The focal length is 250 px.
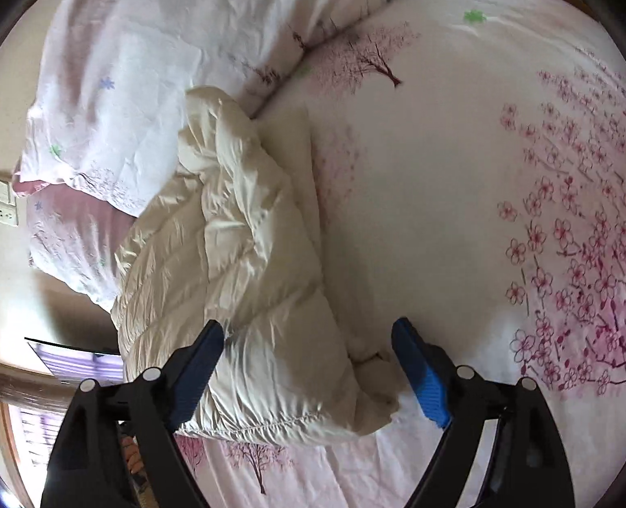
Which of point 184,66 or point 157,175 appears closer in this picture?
point 184,66

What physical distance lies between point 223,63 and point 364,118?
15.3cm

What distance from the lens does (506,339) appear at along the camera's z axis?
79 mm

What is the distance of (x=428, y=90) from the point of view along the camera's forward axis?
0.128 m

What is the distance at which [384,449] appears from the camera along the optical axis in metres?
0.097

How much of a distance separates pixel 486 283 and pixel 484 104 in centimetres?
10.4

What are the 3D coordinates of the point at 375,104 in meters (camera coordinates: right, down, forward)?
(0.046, -0.109, 0.155)

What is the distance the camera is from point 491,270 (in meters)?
0.090

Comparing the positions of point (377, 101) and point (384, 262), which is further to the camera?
point (377, 101)

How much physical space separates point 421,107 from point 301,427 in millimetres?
187

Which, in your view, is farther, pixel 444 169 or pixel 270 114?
pixel 270 114

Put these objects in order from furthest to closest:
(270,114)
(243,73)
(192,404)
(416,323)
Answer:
1. (270,114)
2. (243,73)
3. (416,323)
4. (192,404)

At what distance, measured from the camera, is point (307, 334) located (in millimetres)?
104

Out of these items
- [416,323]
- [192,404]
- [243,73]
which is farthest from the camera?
[243,73]

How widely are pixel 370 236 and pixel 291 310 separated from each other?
2.32 inches

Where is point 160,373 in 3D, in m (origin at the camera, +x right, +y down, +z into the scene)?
(-0.054, 0.042, 0.069)

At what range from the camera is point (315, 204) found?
154 mm

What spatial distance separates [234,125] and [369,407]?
18.3cm

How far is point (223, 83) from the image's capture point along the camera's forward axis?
0.659ft

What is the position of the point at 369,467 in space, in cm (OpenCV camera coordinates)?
(3.2, 11.7, 9.7)

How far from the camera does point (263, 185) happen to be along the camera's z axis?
0.135 meters

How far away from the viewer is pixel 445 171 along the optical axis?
0.372ft

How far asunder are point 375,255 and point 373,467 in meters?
0.120
